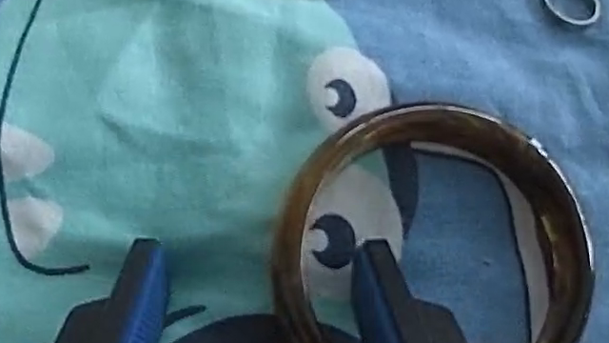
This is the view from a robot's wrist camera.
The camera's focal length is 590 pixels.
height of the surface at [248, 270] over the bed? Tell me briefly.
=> Relative to the bed, the height of the surface at [248, 270] is 0.0 cm.
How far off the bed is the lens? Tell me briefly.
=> The camera is 11.7 cm above the bed.
